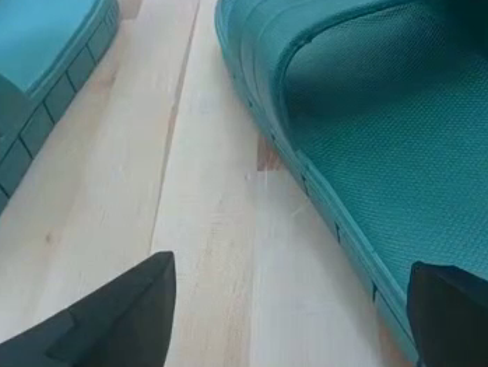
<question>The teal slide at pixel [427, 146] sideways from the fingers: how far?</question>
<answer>57 millimetres right</answer>
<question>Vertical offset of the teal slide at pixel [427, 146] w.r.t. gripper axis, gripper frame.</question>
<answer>11 millimetres up</answer>
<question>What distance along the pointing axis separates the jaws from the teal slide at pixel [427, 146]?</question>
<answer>69 millimetres</answer>
